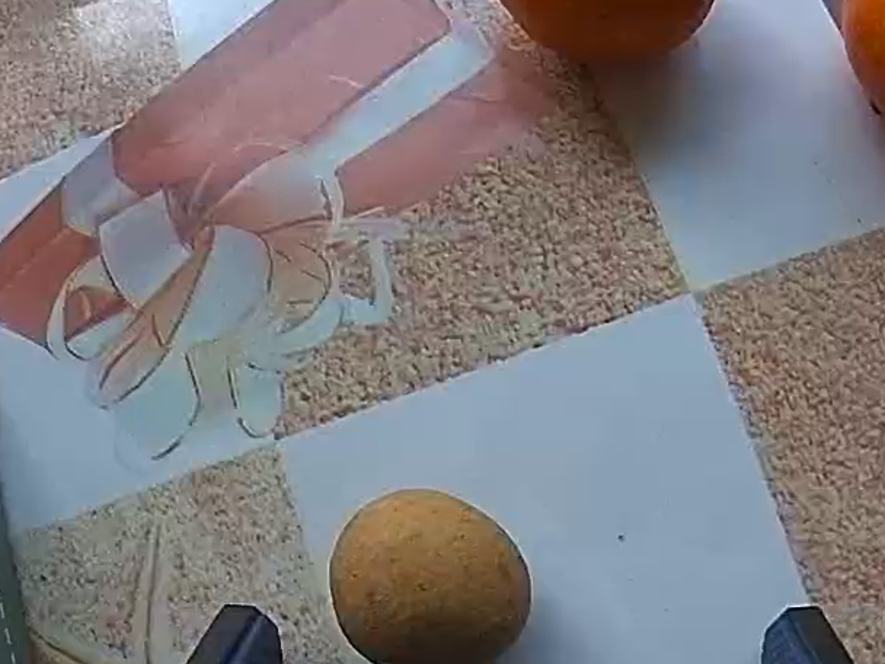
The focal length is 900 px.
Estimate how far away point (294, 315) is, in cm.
13.4
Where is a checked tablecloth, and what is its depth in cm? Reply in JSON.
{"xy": [628, 206], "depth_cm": 13.6}
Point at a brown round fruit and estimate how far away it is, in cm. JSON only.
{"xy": [430, 580], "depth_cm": 10.7}
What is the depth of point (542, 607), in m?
0.124
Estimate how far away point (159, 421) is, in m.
0.132
